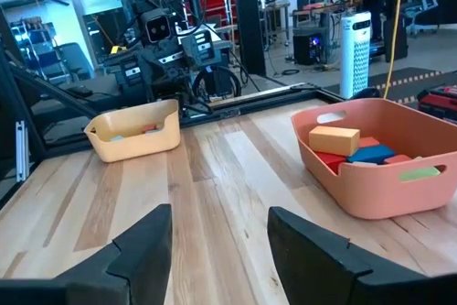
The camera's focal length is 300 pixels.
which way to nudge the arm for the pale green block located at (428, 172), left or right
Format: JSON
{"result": "right"}

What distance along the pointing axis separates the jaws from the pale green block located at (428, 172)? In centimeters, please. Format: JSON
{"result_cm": 18.2}

